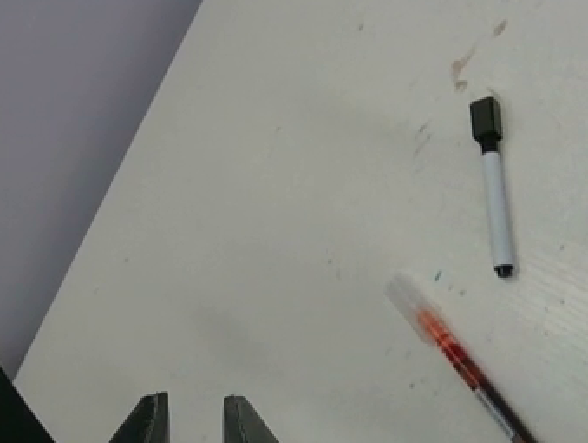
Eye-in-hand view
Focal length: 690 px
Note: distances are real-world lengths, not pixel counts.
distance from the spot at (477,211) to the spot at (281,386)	163 millimeters.
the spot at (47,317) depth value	654 millimeters.
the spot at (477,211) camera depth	399 millimeters.
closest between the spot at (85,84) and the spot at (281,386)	The spot at (281,386).
